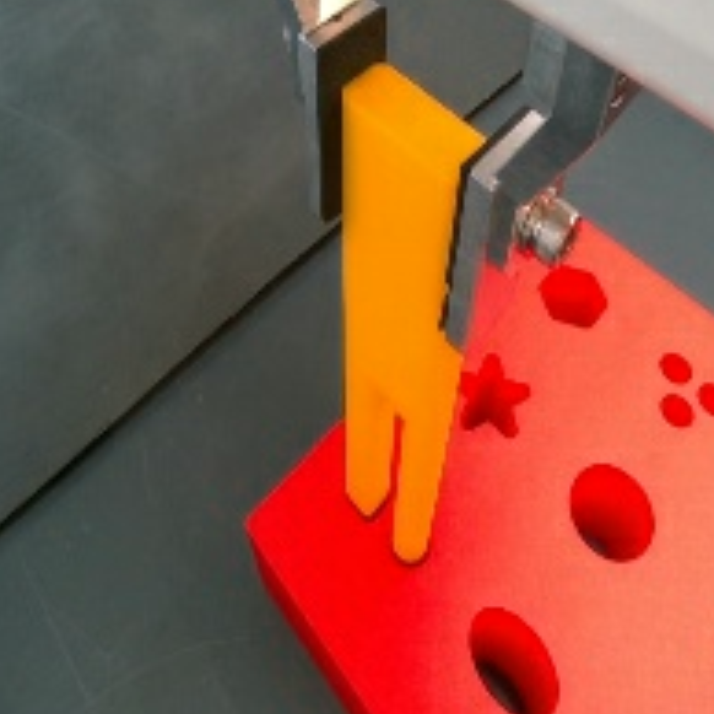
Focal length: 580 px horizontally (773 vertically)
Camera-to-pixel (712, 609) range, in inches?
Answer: Approximately 8.6 inches.
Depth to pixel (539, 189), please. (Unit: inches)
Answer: Estimated at 4.1 inches.
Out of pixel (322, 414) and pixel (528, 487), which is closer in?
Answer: Pixel (528, 487) sits closer.
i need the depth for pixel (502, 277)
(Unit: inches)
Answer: Somewhere near 4.6 inches.
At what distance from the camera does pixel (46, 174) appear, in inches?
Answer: I'd say 12.0 inches.
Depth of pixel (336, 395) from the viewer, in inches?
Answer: Its depth is about 13.1 inches.
